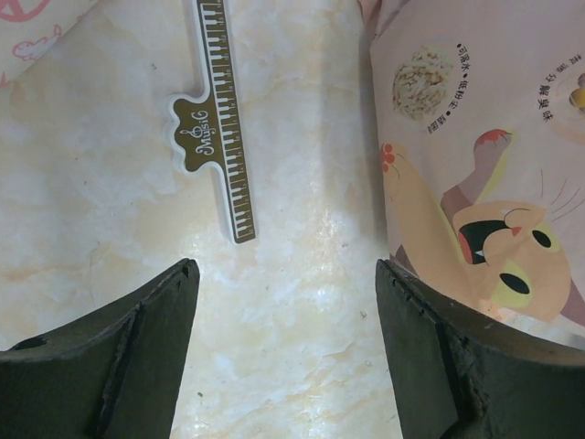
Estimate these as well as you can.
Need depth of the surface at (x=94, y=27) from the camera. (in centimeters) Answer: 21.1 cm.
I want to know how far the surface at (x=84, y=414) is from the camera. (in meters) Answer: 0.067 m.
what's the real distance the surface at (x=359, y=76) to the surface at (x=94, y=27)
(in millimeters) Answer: 159 mm.
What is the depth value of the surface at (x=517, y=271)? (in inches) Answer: 7.1 in.
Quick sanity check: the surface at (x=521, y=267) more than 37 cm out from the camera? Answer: No.
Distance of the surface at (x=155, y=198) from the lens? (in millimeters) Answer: 244 mm.
